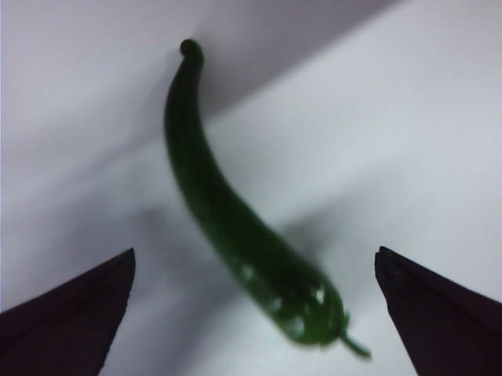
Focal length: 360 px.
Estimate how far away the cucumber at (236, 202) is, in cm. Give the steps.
Physical size ≈ 14.6 cm
Opposite edges: (170, 84), (316, 345)
Size in the image = sqrt((316 - 170)^2 + (345 - 84)^2) = 299 px
Distance = focal length * physical size / size in the image = 360 * 14.6 / 299 = 17.6 cm
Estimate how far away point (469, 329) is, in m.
0.085
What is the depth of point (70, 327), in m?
0.091
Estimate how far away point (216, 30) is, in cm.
20.8
